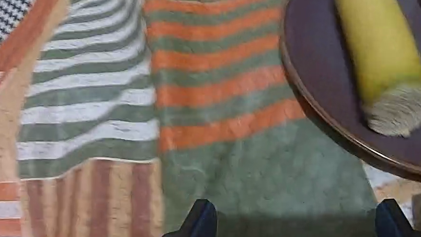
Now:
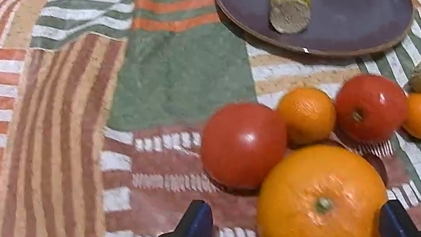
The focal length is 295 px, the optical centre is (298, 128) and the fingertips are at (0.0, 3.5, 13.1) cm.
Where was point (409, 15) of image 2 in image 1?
out of view
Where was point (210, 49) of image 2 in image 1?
[305, 174]
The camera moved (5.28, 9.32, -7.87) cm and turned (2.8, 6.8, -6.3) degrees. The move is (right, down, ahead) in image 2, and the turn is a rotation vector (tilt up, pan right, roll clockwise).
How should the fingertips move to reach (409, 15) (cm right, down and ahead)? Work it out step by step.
Same point in image 1: out of view, so can't triangulate
Estimated depth ≈ 25.0 cm
Right of the camera ≈ 10.5 cm
Down from the camera ≈ -10.7 cm
Offset = (right, down, depth) − fingertips = (10.5, -10.7, 25.0) − (0.0, 3.5, 13.1) = (10.5, -14.2, 11.9) cm
Between the fingers? no
